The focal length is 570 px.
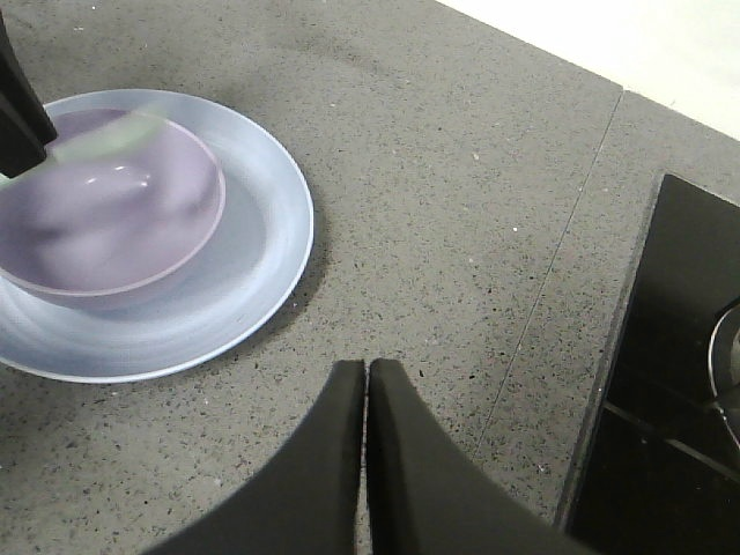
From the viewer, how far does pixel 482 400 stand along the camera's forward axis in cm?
34.9

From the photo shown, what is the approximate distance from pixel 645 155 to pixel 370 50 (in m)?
0.27

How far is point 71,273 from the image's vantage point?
1.117 feet

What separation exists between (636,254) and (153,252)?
1.146 feet

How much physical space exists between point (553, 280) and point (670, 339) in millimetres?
85

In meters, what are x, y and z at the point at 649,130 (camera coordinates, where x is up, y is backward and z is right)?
(0.120, -0.535, 0.258)

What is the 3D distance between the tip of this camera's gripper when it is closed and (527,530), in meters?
0.06

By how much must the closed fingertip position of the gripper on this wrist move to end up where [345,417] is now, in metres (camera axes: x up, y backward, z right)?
(0.005, 0.029, -0.004)

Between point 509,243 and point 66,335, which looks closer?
point 66,335

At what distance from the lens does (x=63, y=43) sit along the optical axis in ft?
1.51

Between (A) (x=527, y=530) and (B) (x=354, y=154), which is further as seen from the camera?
(B) (x=354, y=154)

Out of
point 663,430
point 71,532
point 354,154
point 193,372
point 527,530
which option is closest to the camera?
point 527,530

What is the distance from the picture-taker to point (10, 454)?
0.942ft

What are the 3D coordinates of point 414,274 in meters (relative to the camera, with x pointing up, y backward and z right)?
(-0.011, -0.392, 0.030)

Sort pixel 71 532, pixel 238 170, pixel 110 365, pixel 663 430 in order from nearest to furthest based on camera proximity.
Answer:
pixel 71 532
pixel 110 365
pixel 663 430
pixel 238 170

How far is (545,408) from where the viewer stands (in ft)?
1.16

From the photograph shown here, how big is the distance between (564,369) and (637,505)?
0.283ft

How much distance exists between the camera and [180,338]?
0.33 m

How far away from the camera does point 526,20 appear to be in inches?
22.35

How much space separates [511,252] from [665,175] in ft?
0.60

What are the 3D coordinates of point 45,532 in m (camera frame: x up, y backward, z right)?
(-0.130, -0.272, -0.154)

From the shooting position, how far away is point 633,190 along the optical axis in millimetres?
484

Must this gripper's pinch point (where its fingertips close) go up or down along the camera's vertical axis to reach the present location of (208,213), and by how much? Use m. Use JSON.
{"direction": "up", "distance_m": 0.058}

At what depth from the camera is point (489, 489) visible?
0.07 meters

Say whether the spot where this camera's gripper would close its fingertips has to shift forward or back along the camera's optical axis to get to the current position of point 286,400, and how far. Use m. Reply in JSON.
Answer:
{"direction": "forward", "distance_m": 0.206}

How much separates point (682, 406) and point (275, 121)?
350mm

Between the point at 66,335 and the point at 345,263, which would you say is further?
the point at 345,263
